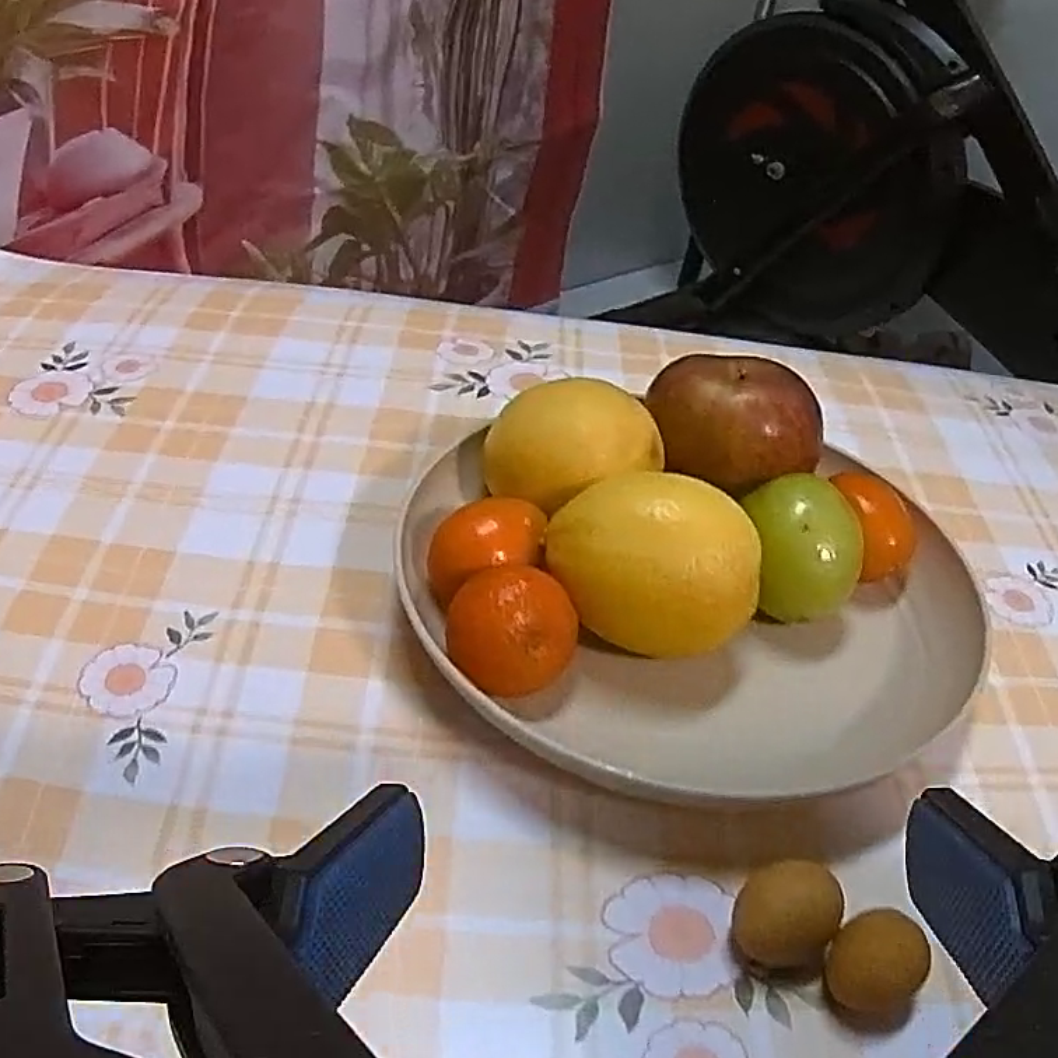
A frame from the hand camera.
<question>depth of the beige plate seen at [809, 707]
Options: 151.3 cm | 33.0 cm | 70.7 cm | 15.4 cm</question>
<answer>33.0 cm</answer>
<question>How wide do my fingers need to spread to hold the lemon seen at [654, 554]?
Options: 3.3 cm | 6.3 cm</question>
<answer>6.3 cm</answer>
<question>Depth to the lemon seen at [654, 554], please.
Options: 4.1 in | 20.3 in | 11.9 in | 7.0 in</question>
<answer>11.9 in</answer>
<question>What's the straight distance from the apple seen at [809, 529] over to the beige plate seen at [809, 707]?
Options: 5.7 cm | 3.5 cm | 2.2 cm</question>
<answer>5.7 cm</answer>
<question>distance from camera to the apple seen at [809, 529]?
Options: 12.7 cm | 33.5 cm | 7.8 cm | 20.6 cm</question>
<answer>33.5 cm</answer>
